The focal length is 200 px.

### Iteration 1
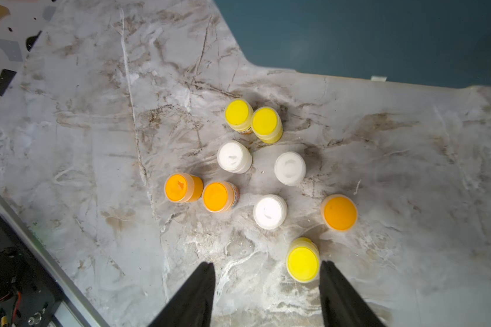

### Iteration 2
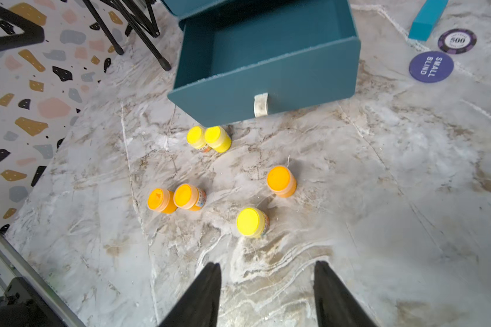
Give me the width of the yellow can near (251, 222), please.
4.0 cm


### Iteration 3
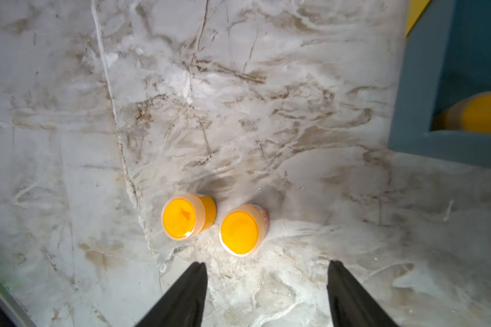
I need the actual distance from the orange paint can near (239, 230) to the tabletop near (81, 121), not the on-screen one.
23.3 cm

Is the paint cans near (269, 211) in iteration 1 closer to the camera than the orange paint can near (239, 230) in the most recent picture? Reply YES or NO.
NO

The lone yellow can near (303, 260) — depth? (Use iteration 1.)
19.1 cm

